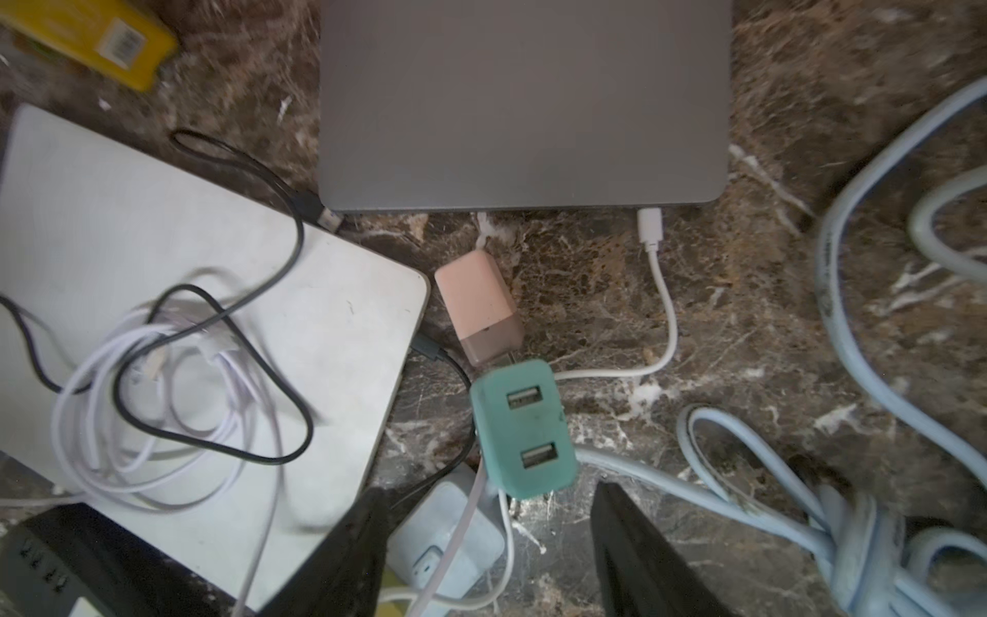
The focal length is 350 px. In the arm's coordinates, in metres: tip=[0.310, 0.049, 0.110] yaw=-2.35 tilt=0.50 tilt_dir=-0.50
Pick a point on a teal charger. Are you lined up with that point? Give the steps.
Teal charger: pixel (522, 429)
Where the gripper would land: (511, 437)
Offset right in the picture ≈ 0.004 m
Offset up in the picture ≈ 0.003 m
Picture right, in the arm's axes = (cos(yaw), sin(yaw)) = (cos(-2.35), sin(-2.35)) = (-0.703, -0.711)
Picture up, in the arm's axes = (-sin(yaw), cos(yaw)) = (0.711, -0.703)
Move = offset right × picture right + offset up × picture up = 0.004 × (-0.703, -0.711) + 0.003 × (0.711, -0.703) = (-0.001, -0.005) m
Goal = tip + move = (0.310, 0.049) + (-0.001, -0.005) = (0.309, 0.044) m
Length of the move = √((-0.001)² + (-0.005)²) = 0.005 m
Lined up (within 0.02 m)? 0.005 < 0.02, so yes
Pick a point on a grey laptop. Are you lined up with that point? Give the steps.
Grey laptop: pixel (491, 104)
Where the gripper would land: (511, 437)
Offset right in the picture ≈ -0.015 m
Offset up in the picture ≈ 0.151 m
Picture right, in the arm's axes = (cos(yaw), sin(yaw)) = (cos(-2.35), sin(-2.35)) = (-0.703, -0.711)
Picture up, in the arm's axes = (-sin(yaw), cos(yaw)) = (0.711, -0.703)
Move = offset right × picture right + offset up × picture up = -0.015 × (-0.703, -0.711) + 0.151 × (0.711, -0.703) = (0.118, -0.095) m
Goal = tip + move = (0.310, 0.049) + (0.118, -0.095) = (0.428, -0.046) m
Length of the move = √(0.118² + (-0.095)²) = 0.151 m
Lined up (within 0.02 m)? 0.151 ≥ 0.02, so no
